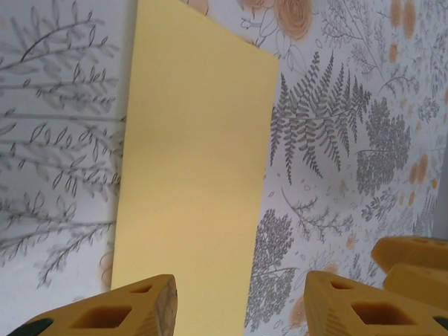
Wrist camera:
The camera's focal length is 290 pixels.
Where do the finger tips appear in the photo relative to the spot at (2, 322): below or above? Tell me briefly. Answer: In the photo, the finger tips are above the spot at (2, 322).
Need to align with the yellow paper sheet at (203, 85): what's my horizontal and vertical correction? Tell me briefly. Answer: The move is 0.019m left and 0.050m up.
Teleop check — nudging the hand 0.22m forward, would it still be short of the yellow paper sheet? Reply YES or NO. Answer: NO
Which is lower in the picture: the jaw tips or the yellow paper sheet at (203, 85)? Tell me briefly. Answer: The jaw tips are lower in the picture.
